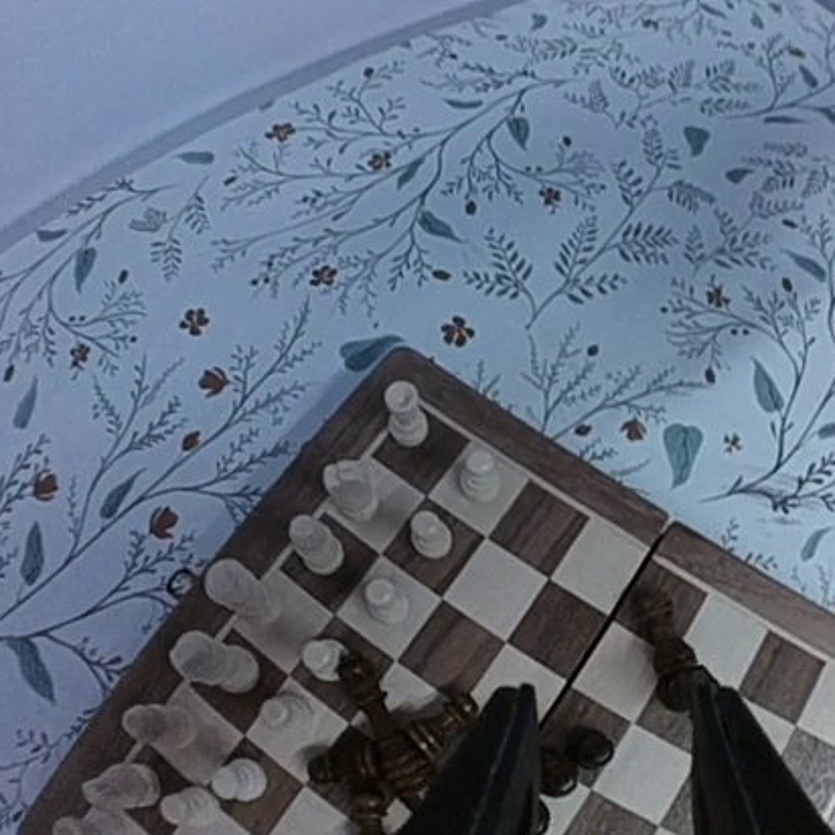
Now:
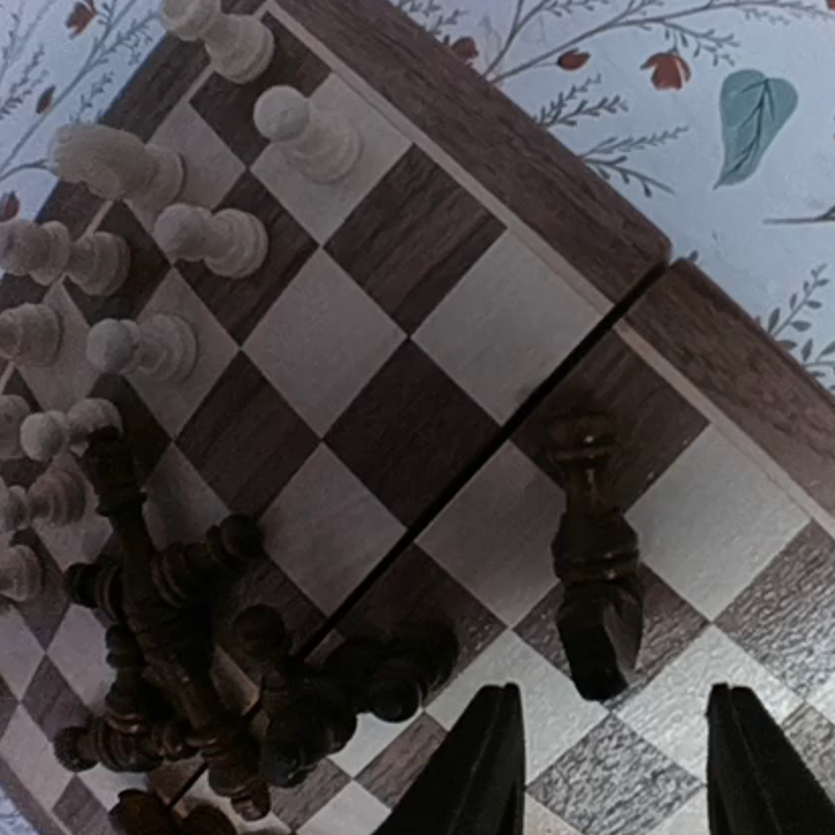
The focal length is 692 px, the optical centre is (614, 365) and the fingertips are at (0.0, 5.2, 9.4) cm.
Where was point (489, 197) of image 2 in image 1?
[577, 504]
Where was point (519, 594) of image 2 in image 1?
[635, 701]
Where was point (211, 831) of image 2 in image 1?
out of view
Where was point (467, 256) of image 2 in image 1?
[572, 534]
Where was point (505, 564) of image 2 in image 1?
[625, 687]
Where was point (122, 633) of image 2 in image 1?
[380, 785]
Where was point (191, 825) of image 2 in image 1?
out of view
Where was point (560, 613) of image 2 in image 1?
[660, 699]
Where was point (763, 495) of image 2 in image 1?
[742, 622]
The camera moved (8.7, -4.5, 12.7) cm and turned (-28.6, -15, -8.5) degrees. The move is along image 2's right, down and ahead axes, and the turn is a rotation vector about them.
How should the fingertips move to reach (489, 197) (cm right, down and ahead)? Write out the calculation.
Same point in image 1: (577, 504)
Lens distortion: small
With the camera's turn undone = (577, 504) rotated by (28.6, 15, 8.5) degrees = (771, 156)
Disparity in x = 771 - 489 = 282 px
Pixels from centre = 771 - 614 = 157 px
Depth = (focal length * move right - pixels from centre * move ahead) / disparity = (692 * 8.7 - 157 * 12.7) / 282 = (6020.4 - 1993.9) / 282 = 4026.5 / 282 = 14.3 cm
Right of the camera ~ -2.7 cm
Down from the camera ~ -3.6 cm
Offset = (right, down, depth) - fingertips = (-2.7, -3.6, 14.3) - (0.0, 5.2, 9.4) = (-2.7, -8.8, 4.9) cm
Is that point where the fingertips would close? no
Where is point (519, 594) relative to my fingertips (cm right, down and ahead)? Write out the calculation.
Same point in image 1: (635, 701)
Lens distortion: significant, but it mostly cancels in the depth
With the camera's turn undone = (635, 701) rotated by (28.6, 15, 8.5) degrees = (791, 349)
Disparity in x = 791 - 519 = 272 px
Pixels from centre = 791 - 614 = 177 px
Depth = (focal length * move right - pixels from centre * move ahead) / disparity = (692 * 8.7 - 177 * 12.7) / 272 = (6020.4 - 2247.9) / 272 = 3772.5 / 272 = 13.9 cm
Right of the camera ~ -2.0 cm
Down from the camera ~ 4.8 cm
Offset = (right, down, depth) - fingertips = (-2.0, 4.8, 13.9) - (0.0, 5.2, 9.4) = (-2.0, -0.4, 4.5) cm
Is that point where the fingertips would close? no
